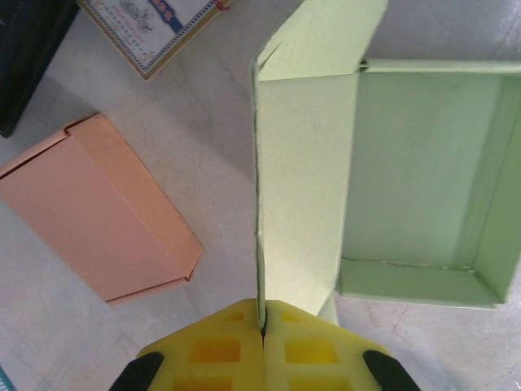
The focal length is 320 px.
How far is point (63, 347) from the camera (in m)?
0.455
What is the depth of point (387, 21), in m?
0.187
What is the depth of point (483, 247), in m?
0.222
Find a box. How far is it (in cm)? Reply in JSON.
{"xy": [80, 187], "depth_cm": 23.8}
